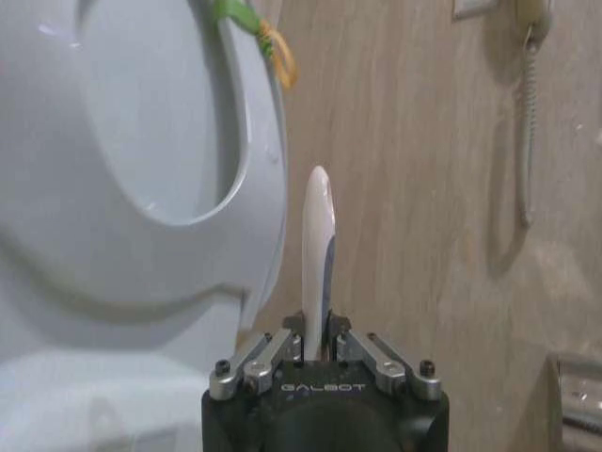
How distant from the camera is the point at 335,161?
2.709 ft

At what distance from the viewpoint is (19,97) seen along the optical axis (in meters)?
0.219

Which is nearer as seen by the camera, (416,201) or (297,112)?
(416,201)

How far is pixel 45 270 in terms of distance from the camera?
260 mm

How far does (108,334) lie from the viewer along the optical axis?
32.1 centimetres

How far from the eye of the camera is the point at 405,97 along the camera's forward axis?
0.750 m

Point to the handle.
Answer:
(317,236)

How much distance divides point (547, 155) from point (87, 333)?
742 millimetres

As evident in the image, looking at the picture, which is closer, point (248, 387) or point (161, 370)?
point (248, 387)

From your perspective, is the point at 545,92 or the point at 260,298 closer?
the point at 260,298

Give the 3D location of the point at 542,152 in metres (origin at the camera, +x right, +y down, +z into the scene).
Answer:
(0.450, -0.108, 0.573)

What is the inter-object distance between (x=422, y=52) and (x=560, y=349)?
55.1 centimetres

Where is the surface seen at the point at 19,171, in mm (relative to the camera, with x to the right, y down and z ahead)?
(-211, -31, 227)

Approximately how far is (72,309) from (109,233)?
0.065m

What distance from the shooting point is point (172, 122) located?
0.411 m

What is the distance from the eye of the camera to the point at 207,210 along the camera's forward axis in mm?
412

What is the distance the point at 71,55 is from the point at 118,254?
0.134 meters

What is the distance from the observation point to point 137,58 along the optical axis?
377mm
